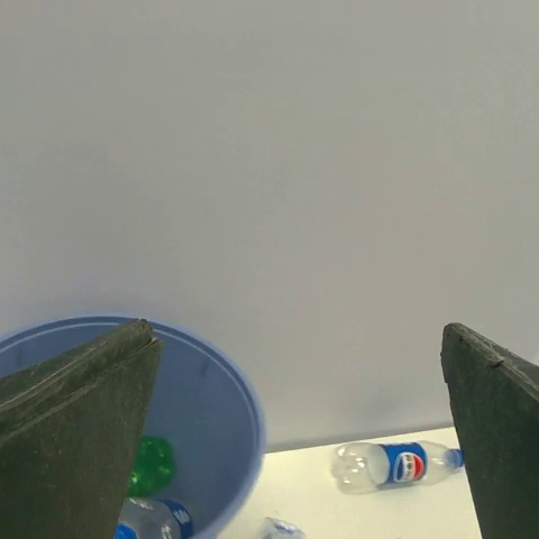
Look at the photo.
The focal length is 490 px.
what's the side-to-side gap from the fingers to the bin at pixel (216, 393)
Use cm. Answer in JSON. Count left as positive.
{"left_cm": 8.9}
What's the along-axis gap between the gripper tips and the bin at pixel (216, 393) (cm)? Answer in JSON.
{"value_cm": 12.5}
